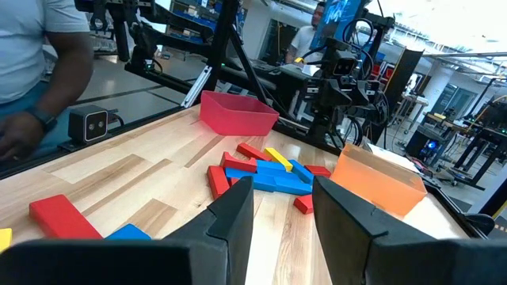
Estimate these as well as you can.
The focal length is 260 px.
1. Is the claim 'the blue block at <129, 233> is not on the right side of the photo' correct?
Yes.
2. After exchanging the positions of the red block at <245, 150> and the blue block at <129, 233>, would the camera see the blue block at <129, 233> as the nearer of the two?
No.
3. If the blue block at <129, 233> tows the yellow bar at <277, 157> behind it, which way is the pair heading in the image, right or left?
Left.
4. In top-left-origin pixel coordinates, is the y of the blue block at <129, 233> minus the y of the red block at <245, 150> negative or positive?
Positive.
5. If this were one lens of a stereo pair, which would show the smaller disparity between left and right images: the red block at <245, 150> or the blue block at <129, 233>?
The red block.
